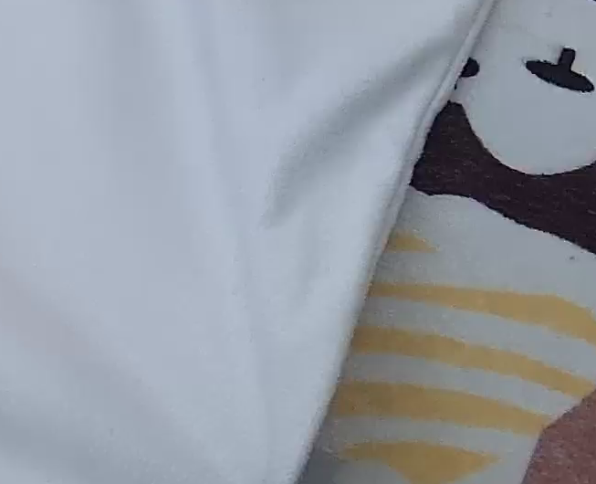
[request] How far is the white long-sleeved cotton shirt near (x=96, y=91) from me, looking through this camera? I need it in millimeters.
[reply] 204 millimetres
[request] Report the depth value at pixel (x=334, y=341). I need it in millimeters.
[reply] 155 millimetres
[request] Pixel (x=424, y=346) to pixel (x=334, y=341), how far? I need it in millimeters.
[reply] 53 millimetres
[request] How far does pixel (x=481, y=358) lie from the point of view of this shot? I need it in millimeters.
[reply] 194 millimetres
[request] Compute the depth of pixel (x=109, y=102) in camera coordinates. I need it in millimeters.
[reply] 201 millimetres
